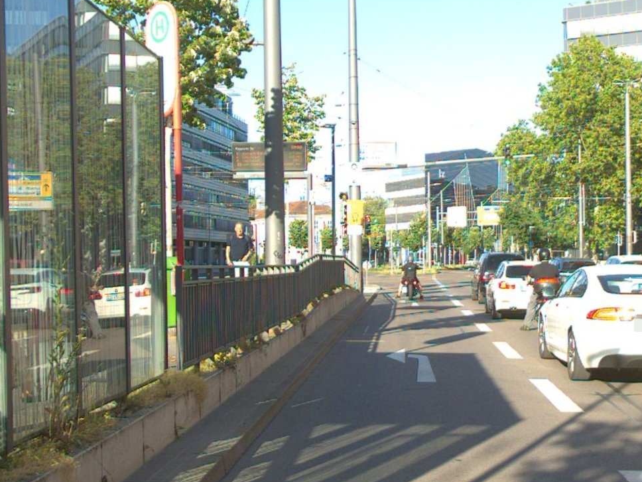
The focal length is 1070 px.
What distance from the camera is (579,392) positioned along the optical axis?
484 inches

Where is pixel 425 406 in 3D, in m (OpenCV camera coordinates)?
(1.09, 1.65, 11.16)

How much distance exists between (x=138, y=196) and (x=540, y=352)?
416 inches

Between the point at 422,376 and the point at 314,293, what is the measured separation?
812 centimetres

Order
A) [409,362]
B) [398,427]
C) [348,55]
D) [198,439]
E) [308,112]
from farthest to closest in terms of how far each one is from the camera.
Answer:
[348,55], [308,112], [409,362], [398,427], [198,439]

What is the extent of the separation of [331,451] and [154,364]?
1.60m

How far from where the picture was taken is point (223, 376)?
1040 cm

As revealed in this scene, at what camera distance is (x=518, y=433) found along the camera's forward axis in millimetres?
9425

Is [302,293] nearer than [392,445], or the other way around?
[392,445]

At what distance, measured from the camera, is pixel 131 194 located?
8240mm

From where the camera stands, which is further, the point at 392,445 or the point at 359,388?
the point at 359,388

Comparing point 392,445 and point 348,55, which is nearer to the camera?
point 392,445

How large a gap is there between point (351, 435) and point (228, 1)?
7.55m

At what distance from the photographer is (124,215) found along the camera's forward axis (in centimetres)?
798

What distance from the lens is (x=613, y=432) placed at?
942 cm

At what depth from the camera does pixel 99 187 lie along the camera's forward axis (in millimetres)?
7680

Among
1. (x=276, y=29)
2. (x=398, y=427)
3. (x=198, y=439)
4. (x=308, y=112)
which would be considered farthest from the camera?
(x=308, y=112)

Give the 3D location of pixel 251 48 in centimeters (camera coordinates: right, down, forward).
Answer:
(-95, -254, 1503)

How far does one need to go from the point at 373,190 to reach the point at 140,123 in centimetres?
3514

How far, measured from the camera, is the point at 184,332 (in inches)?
454

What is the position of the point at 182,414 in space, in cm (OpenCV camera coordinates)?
(-108, 130, 853)

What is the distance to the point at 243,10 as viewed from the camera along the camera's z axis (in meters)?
15.3

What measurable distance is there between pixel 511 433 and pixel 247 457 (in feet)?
8.33
